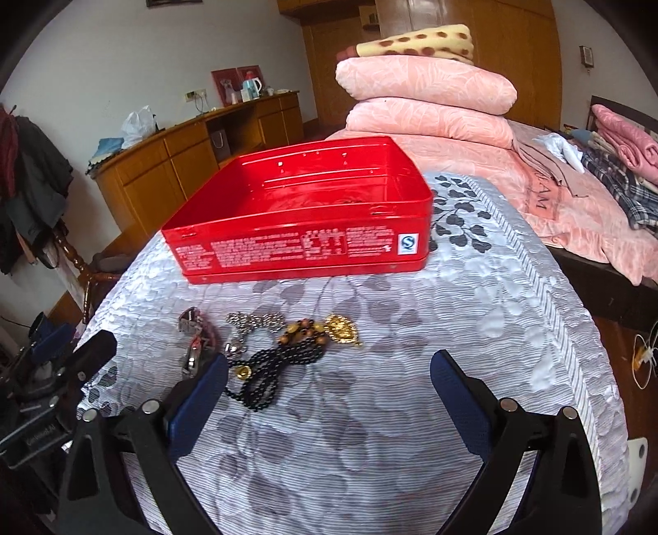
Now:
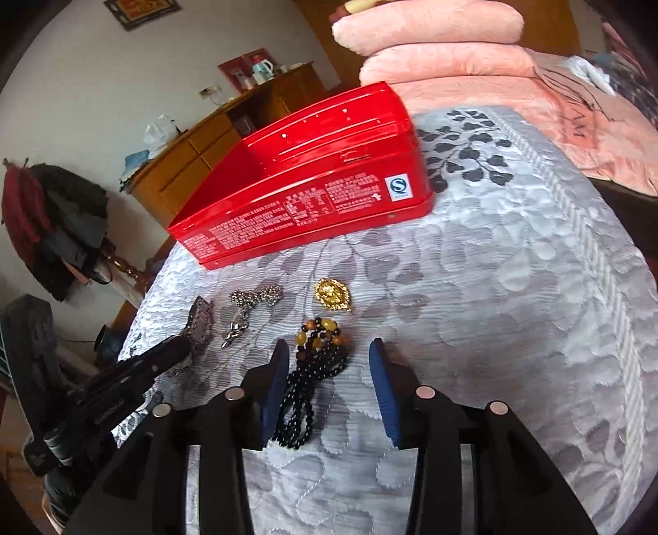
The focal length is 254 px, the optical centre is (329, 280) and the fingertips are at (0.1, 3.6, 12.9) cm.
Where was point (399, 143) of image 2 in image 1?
[422, 207]
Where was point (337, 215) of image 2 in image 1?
[346, 257]
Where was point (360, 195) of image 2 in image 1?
[374, 244]
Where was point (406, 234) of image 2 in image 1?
[404, 284]
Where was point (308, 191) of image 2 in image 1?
[329, 230]
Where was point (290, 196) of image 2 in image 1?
[310, 231]
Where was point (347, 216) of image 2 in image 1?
[354, 259]
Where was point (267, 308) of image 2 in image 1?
[268, 334]
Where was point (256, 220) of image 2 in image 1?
[266, 245]
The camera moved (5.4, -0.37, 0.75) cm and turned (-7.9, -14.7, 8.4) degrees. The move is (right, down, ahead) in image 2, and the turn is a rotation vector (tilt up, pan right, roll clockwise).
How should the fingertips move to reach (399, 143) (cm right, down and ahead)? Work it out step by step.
Match in image 1: (422, 207)
Lens distortion: significant, but it mostly cancels in the depth
Without the rotation = (422, 207) rotated by (7.9, 14.7, -8.4) degrees = (496, 132)
Shift in x = 496 - 399 = 97 px
Pixels from centre = 496 - 329 = 167 px
Depth = (focal length * move right - pixels from centre * move ahead) / shift = (254 * 5.4 - 167 * 0.75) / 97 = (1371.6 - 125.25) / 97 = 1246.35 / 97 = 12.8 cm
Right of the camera: about 4.1 cm
Down from the camera: about -8.0 cm
From the fingertips = (right, down, depth) - fingertips = (4.1, -8.0, 12.8) - (0.1, 3.6, 12.9) = (4.0, -11.6, -0.1) cm
Is that point where the fingertips would close? no
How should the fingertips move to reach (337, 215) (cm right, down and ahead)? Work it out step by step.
Match in image 1: (346, 257)
Lens distortion: small
Without the rotation = (346, 257) rotated by (7.9, 14.7, -8.4) degrees = (409, 211)
Shift in x = 409 - 337 = 72 px
Pixels from centre = 409 - 329 = 80 px
Depth = (focal length * move right - pixels from centre * move ahead) / shift = (254 * 5.4 - 80 * 0.75) / 72 = (1371.6 - 60) / 72 = 1311.6 / 72 = 18.2 cm
Right of the camera = (x - centre x) * depth / focal length = (337 - 329) * 18.2 / 254 = 0.6 cm
Down from the camera = (y - centre y) * depth / focal length = (215 - 280) * 18.2 / 254 = -4.7 cm
From the fingertips = (right, down, depth) - fingertips = (0.6, -4.7, 18.2) - (0.1, 3.6, 12.9) = (0.5, -8.3, 5.3) cm
Is that point where the fingertips would close? no
